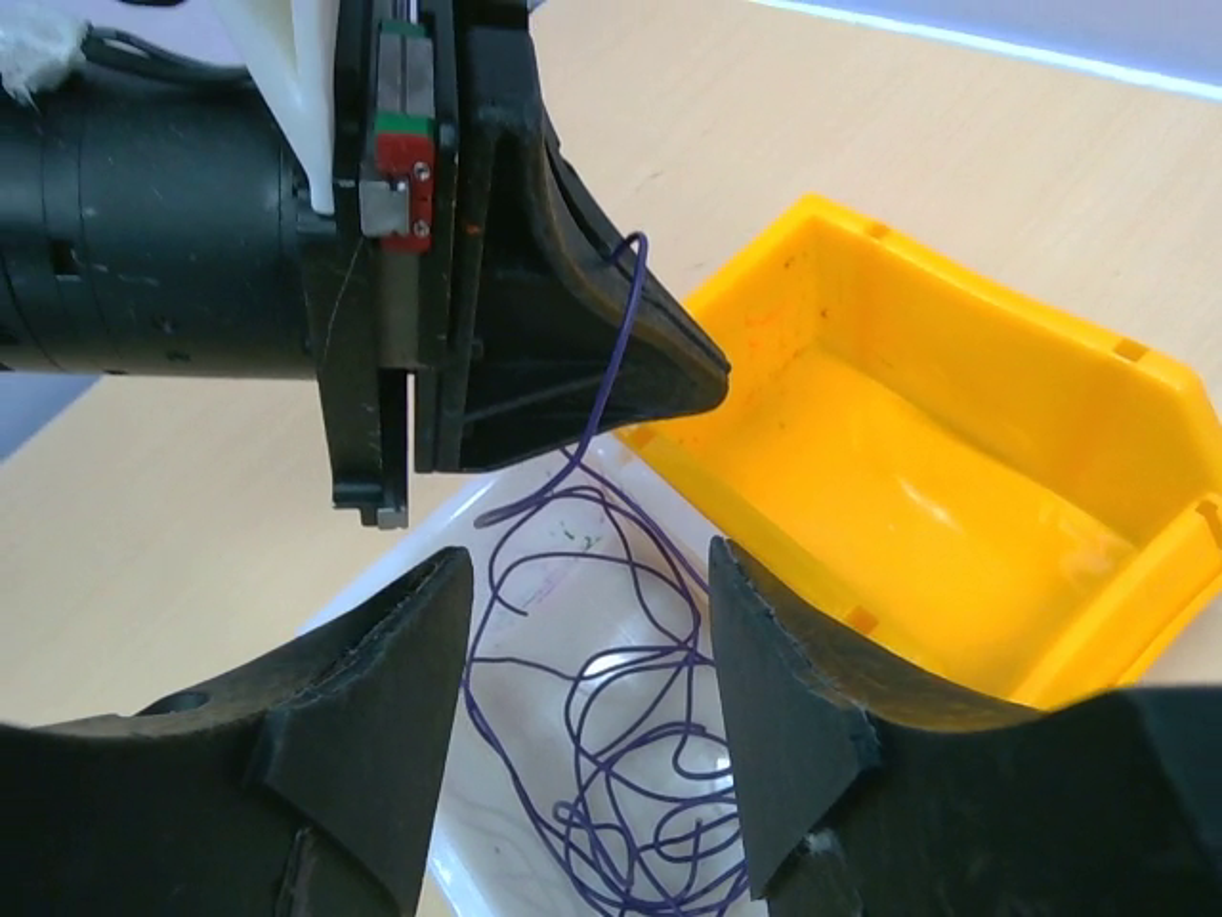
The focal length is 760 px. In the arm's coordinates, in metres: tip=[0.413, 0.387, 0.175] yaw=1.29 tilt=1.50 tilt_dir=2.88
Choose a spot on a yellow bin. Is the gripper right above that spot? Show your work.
Yellow bin: pixel (969, 469)
Going straight down, the gripper lands at: (708, 749)
Gap right in the picture ~ 0.108 m
Gap up in the picture ~ 0.091 m
Picture right, in the arm's axes = (cos(yaw), sin(yaw)) = (cos(1.29), sin(1.29)) = (0.277, 0.961)
Picture up, in the arm's axes = (-sin(yaw), cos(yaw)) = (-0.961, 0.277)
Move = gap right * picture right + gap up * picture up = 0.108 * (0.277, 0.961) + 0.091 * (-0.961, 0.277) = (-0.058, 0.129) m
New position = tip + move = (0.413, 0.387) + (-0.058, 0.129) = (0.355, 0.516) m
Length of the move = sqrt((-0.058)**2 + 0.129**2) = 0.141 m
Lined up (within 0.02 m)? 0.141 >= 0.02, so no
